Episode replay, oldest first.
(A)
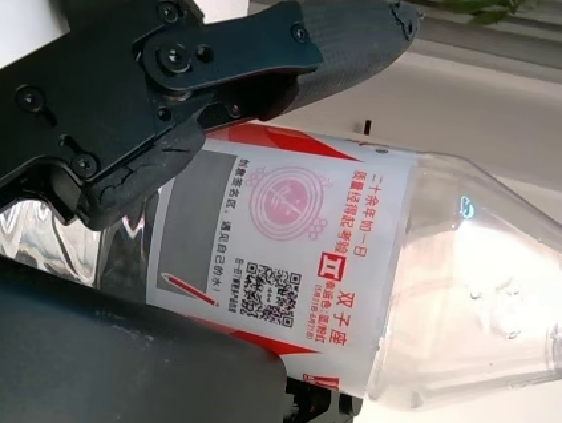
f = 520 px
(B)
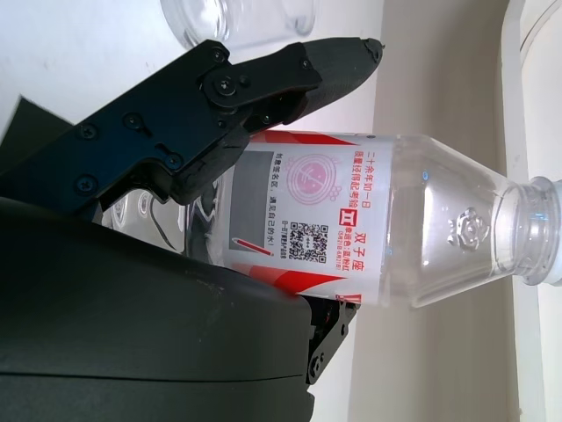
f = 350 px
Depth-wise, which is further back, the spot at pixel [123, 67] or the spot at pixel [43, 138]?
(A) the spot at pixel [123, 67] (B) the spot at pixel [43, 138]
(A) the spot at pixel [123, 67]
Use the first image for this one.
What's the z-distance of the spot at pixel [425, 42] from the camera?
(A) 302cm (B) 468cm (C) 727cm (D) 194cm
(D) 194cm
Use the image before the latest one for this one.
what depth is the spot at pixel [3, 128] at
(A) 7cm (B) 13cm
(A) 7cm
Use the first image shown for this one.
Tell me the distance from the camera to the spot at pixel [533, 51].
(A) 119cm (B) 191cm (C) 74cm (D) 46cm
(B) 191cm
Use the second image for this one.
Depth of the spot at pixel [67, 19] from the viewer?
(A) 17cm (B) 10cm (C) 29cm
(A) 17cm
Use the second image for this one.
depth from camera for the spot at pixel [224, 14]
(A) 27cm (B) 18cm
(A) 27cm
